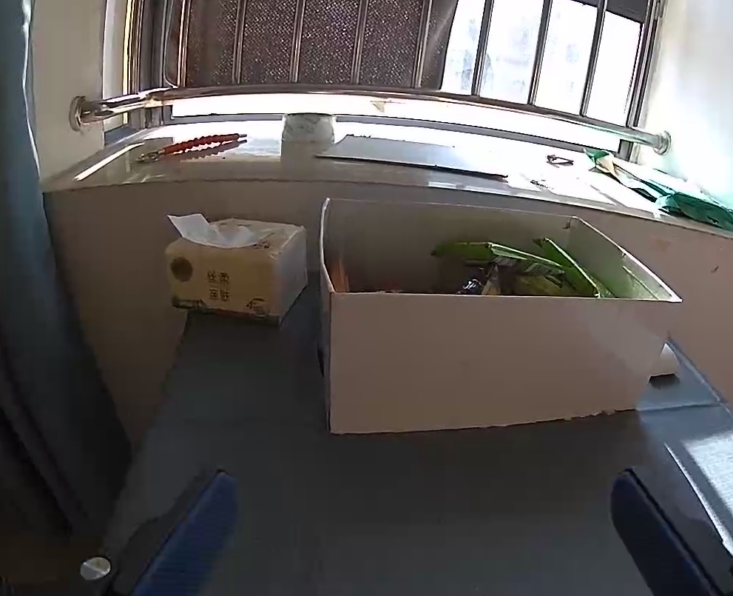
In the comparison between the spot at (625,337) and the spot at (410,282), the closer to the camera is the spot at (625,337).
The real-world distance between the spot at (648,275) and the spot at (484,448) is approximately 220 mm.
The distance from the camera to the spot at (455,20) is 825 mm.
